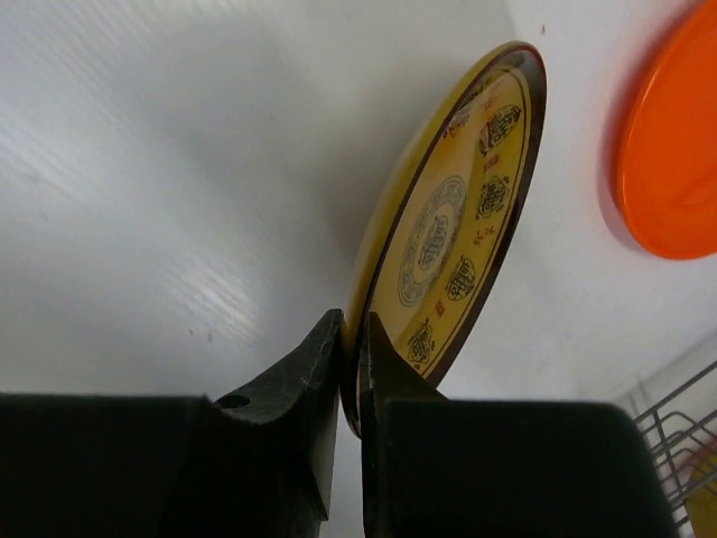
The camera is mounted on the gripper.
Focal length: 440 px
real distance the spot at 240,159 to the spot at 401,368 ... 0.117 meters
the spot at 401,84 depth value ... 0.179 meters
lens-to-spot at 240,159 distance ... 0.173 meters
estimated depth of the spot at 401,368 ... 0.094 meters
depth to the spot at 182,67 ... 0.153 meters
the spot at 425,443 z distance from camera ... 0.034 meters
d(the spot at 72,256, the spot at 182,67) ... 0.084 meters
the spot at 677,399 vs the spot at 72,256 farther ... the spot at 677,399
